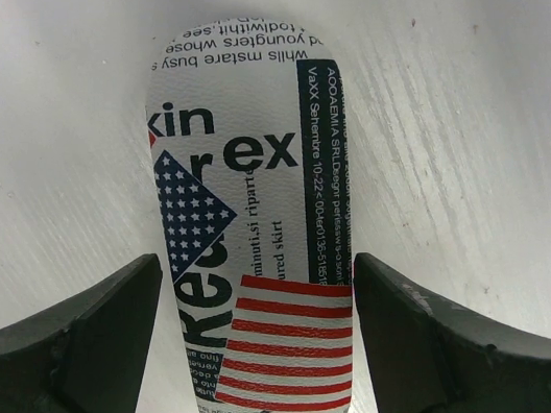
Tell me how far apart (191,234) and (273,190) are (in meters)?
0.028

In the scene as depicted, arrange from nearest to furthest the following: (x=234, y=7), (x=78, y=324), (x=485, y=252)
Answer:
(x=78, y=324) < (x=234, y=7) < (x=485, y=252)

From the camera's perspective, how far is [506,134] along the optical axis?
148 millimetres

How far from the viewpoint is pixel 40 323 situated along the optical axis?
0.083 m

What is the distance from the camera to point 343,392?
14.8cm

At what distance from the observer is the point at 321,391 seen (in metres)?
0.144

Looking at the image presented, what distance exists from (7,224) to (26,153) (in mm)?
32

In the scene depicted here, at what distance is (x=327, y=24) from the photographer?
0.138m

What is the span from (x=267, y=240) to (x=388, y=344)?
44 millimetres

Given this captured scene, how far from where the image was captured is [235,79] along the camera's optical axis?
0.110m

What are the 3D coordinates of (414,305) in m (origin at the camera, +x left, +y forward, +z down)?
(-0.032, 0.096, 0.023)

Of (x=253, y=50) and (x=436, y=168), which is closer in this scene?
(x=253, y=50)

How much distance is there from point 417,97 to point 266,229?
73 mm

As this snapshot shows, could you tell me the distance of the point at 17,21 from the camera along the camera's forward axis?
13.8 cm

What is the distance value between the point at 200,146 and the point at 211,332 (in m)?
0.061

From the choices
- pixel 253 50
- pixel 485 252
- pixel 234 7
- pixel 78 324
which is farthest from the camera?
pixel 485 252

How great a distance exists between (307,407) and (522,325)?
9.8 cm

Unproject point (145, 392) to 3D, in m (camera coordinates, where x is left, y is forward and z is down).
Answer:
(0.061, 0.186, 0.087)

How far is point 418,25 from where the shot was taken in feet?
0.451

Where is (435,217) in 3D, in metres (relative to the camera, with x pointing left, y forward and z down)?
(-0.061, 0.158, 0.004)

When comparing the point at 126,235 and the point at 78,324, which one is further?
the point at 126,235

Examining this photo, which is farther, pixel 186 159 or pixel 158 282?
pixel 158 282

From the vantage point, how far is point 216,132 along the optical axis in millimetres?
112
